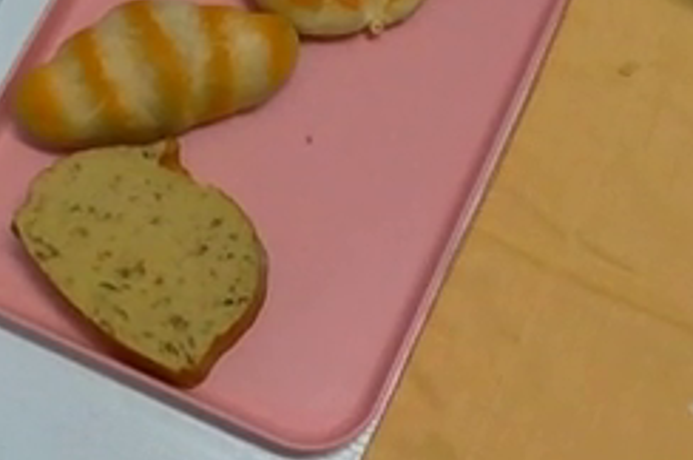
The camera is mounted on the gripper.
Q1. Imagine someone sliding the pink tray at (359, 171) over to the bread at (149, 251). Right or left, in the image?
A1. Left

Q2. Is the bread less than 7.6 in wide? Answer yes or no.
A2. Yes

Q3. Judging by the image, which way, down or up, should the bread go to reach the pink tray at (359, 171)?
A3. Up

